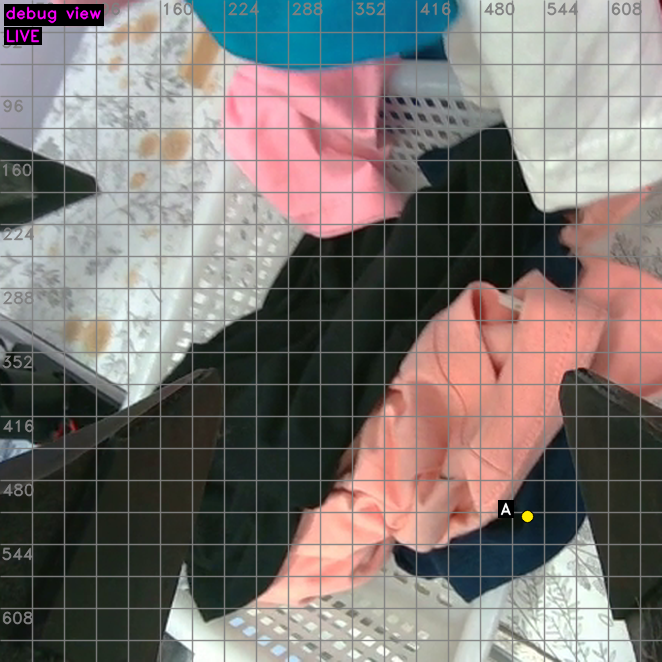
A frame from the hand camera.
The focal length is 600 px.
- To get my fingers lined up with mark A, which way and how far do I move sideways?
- 52 mm to the right
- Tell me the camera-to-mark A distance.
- 228 mm
